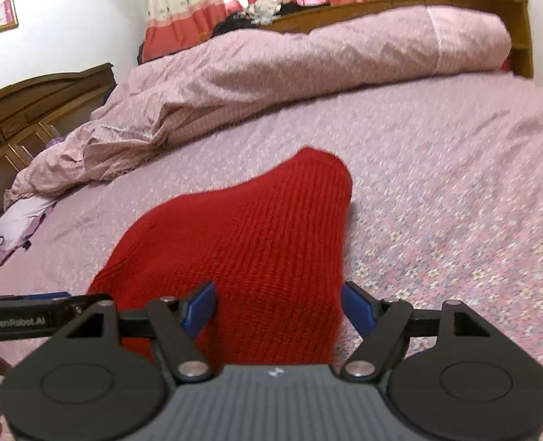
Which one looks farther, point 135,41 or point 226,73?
point 135,41

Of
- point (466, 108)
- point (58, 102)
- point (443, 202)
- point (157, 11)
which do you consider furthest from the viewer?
point (157, 11)

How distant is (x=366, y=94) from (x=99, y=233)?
0.651 m

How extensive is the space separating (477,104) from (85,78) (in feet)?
7.316

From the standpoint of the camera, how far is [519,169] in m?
0.243

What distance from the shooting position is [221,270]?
0.552ft

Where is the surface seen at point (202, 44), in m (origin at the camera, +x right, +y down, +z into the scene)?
(-0.355, -0.892, 1.223)

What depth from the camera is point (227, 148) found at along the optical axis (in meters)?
0.589

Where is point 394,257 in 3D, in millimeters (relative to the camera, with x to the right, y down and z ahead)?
(108, 33, 235)

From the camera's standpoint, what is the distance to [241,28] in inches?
77.05

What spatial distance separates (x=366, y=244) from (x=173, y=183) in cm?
42.3

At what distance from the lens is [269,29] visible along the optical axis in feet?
6.354

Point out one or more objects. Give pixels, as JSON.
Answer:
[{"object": "wooden headboard", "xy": [464, 4]}]

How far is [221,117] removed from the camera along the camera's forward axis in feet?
2.261

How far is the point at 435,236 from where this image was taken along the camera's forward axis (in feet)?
0.766

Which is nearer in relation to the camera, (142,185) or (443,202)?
(443,202)

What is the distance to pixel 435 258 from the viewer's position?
21.6 cm

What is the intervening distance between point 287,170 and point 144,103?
70.3 cm
